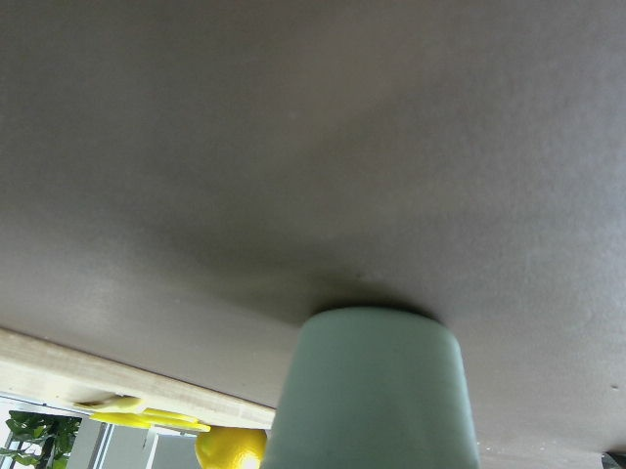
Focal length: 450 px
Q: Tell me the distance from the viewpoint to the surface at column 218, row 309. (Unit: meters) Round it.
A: 0.17
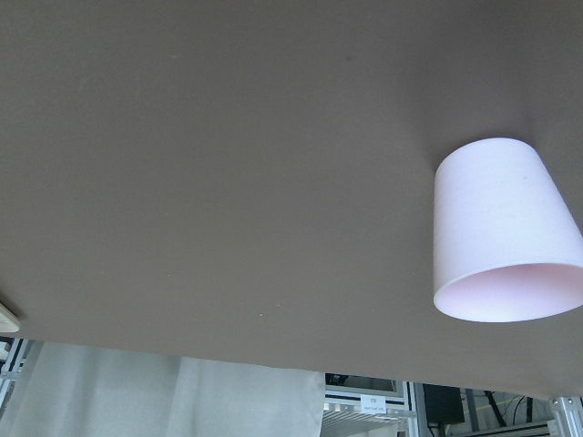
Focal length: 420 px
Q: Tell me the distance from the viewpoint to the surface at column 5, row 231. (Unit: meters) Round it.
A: 0.36
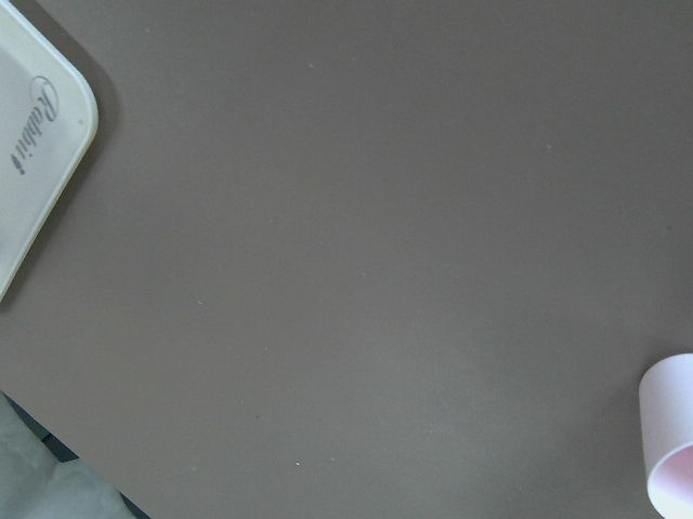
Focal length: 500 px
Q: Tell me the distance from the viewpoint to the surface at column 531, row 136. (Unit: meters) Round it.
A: 0.28
